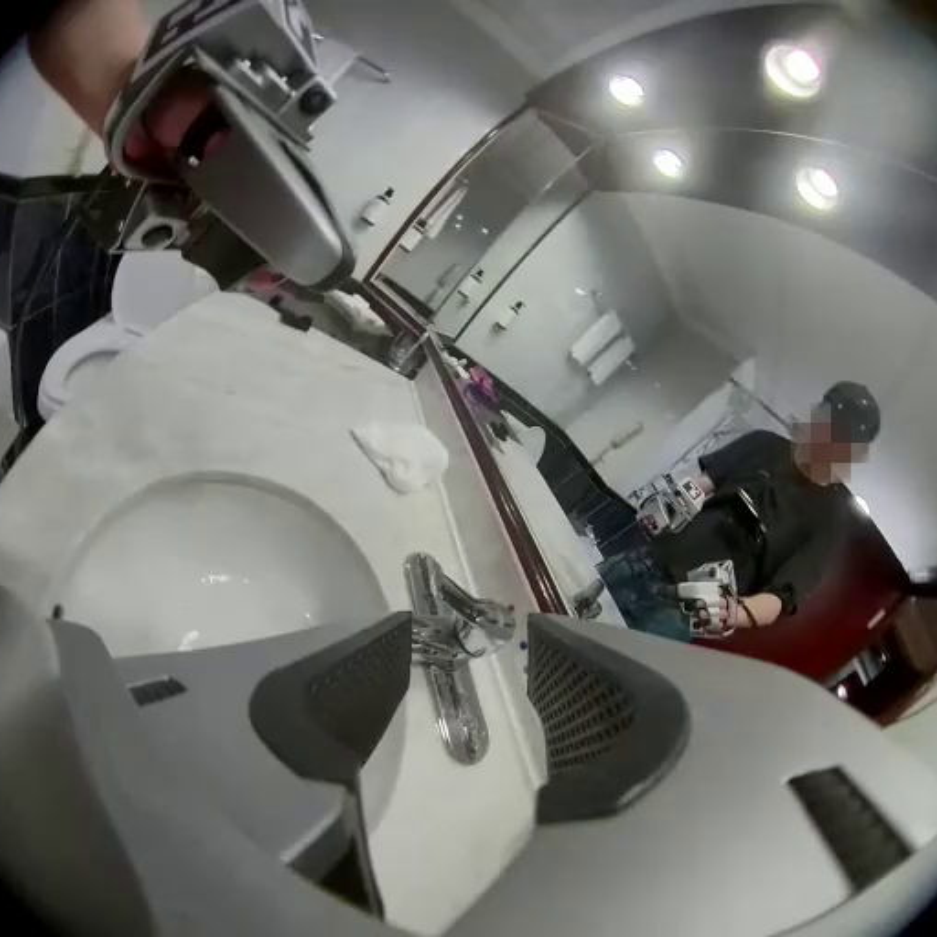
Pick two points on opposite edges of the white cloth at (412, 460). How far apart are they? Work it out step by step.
True span ~ 14.1 cm
Edge pixels: (383, 424), (429, 482)
Apparent span = sqrt((429 - 383)**2 + (482 - 424)**2) = 74 px
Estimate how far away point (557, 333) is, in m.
1.427
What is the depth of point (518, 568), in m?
0.365
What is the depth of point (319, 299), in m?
0.813
